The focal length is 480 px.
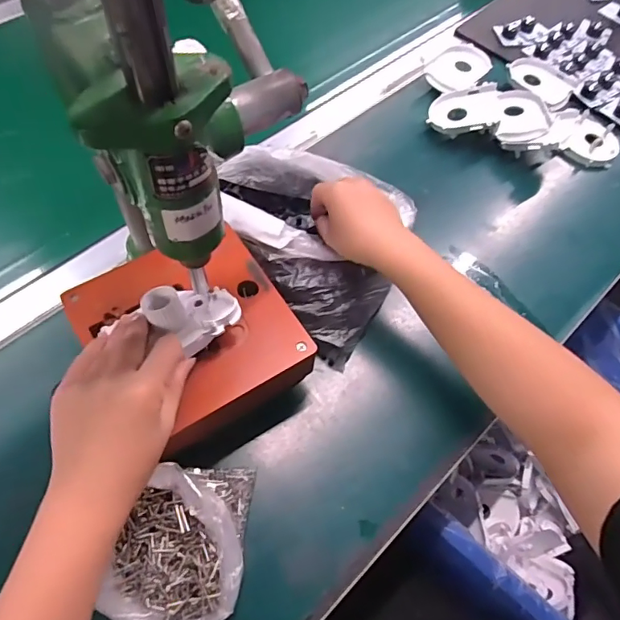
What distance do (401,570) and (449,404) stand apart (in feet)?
0.641

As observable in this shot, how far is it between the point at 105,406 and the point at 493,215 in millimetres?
446

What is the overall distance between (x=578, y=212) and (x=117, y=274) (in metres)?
0.499

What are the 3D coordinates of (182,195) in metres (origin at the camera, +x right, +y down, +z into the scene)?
(-0.064, -0.058, 0.245)

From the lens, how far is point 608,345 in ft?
2.242

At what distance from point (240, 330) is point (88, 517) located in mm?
165

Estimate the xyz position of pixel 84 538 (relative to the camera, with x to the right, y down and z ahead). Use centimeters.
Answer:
(-12.6, 12.7, 26.5)

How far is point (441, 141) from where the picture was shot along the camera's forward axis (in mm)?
593

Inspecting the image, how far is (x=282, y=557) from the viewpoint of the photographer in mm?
356

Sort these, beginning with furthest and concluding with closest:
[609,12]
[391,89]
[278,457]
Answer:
1. [609,12]
2. [391,89]
3. [278,457]

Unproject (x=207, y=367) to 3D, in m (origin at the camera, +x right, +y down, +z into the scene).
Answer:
(-0.076, 0.043, 0.360)

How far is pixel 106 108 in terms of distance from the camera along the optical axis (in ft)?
0.677

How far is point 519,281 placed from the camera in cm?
51.0

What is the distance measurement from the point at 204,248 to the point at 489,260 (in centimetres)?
34.2

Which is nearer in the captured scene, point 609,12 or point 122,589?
point 122,589

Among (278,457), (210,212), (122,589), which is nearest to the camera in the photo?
(210,212)

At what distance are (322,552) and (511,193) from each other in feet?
1.422

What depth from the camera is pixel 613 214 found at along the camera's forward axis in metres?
0.565

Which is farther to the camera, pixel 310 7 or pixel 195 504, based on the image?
pixel 310 7

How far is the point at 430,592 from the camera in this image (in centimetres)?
49.6

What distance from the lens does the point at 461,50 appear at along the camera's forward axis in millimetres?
639

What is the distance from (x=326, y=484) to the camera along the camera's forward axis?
0.394m

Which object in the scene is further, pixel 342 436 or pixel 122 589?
pixel 342 436
